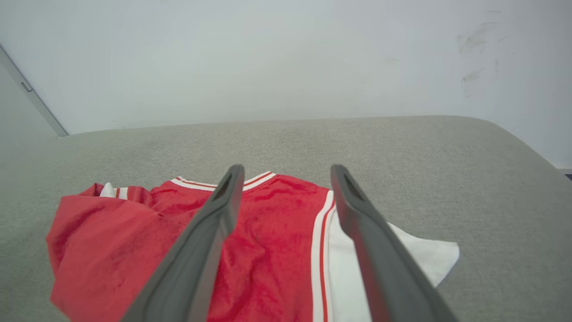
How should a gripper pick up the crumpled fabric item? Gently pinch a raised fold
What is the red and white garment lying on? The red and white garment is lying on a grey surface.
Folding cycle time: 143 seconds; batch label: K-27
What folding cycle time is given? 143 seconds
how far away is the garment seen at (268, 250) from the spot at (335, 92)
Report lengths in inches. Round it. 20 in
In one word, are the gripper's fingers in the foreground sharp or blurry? Blurry
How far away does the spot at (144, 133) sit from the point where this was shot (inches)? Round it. 20 in
